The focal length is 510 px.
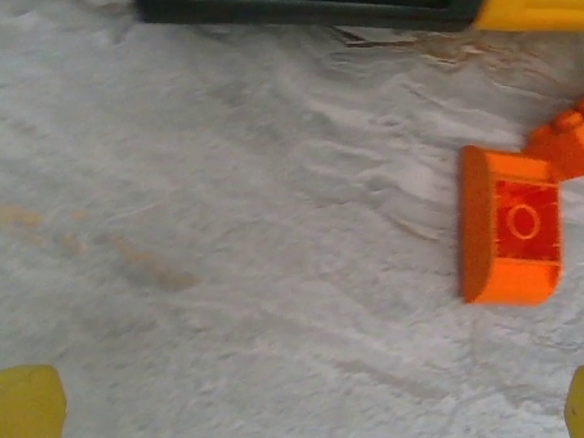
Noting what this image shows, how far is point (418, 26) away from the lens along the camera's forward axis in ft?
0.58

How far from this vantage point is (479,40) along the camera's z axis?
21.8 cm

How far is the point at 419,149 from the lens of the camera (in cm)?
20.4

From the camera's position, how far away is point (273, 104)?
0.19 meters

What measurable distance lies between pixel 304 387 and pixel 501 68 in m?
0.16

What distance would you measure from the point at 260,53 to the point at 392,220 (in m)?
0.08

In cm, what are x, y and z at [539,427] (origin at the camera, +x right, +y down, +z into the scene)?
(10.1, 8.5, 20.3)

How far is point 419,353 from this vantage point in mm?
193

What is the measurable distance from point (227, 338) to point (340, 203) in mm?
64

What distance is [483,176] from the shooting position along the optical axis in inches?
7.48

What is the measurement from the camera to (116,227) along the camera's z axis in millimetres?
170

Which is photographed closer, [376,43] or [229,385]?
[229,385]

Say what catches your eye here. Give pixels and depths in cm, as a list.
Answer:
- short orange brick (511,226): 18.6 cm

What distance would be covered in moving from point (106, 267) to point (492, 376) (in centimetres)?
15.2

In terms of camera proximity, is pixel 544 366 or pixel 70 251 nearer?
pixel 70 251

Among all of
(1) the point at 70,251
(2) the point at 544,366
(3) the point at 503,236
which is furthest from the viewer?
(2) the point at 544,366

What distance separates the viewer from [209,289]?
17.5 cm

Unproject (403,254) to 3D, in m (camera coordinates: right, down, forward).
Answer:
(0.043, 0.014, 0.196)
